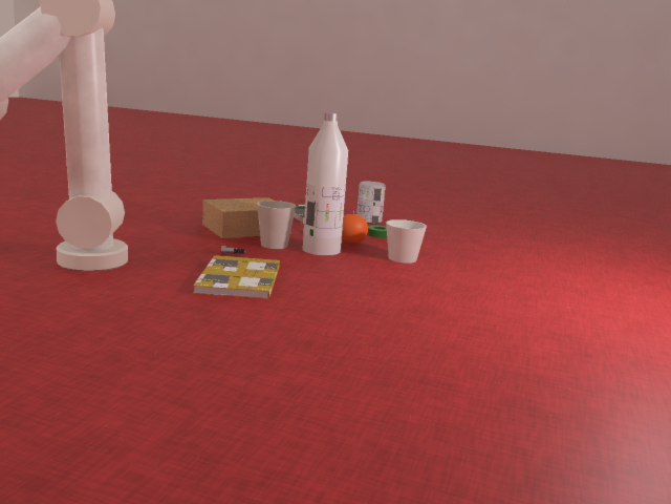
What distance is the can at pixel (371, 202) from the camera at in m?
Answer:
approximately 1.75 m
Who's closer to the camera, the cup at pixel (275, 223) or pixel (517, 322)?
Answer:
pixel (517, 322)
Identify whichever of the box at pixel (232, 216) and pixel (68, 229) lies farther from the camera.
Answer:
the box at pixel (232, 216)
